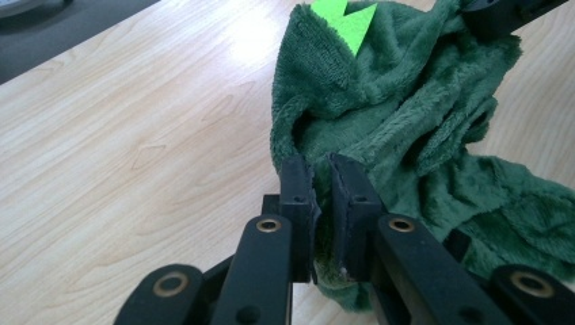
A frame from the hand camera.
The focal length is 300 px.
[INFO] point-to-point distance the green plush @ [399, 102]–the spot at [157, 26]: 31 cm
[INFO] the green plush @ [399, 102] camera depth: 12 cm
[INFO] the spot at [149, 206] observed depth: 22 cm
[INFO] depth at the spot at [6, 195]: 23 cm
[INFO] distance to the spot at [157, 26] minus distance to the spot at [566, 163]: 11 cm
